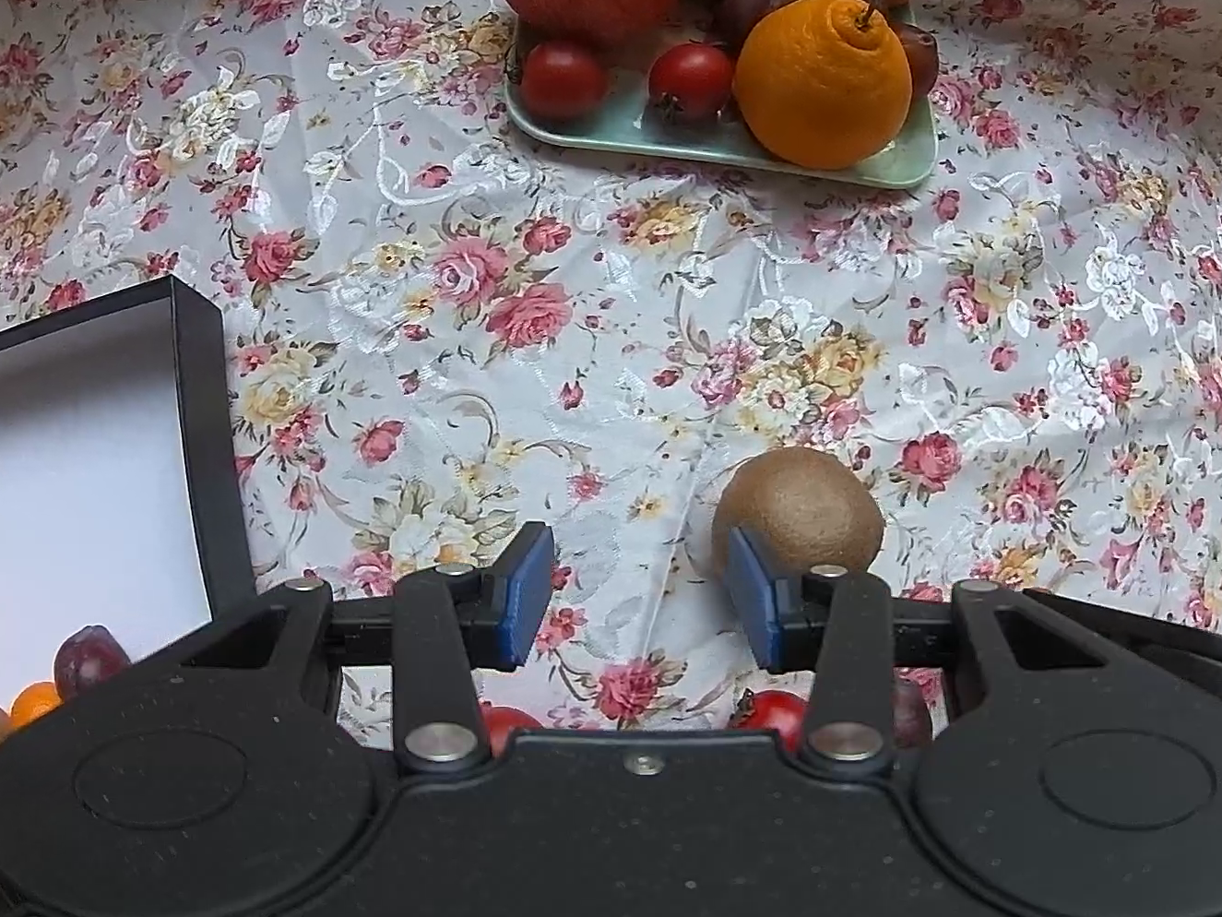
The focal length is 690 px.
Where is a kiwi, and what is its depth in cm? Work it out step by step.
Location: (801, 499)
Endpoints: (717, 507), (879, 509)
Apparent span = sqrt((879 - 717)**2 + (509 - 507)**2) = 162 px
Actual span ~ 5.0 cm
Distance from the camera = focal length * actual span / apparent span = 690 * 5.0 / 162 = 21.3 cm
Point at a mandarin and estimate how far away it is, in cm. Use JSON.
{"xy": [822, 87], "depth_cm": 21.9}
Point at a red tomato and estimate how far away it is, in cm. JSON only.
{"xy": [688, 78], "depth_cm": 24.4}
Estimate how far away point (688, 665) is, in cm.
21.8
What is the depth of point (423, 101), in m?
0.259
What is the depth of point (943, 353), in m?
0.257
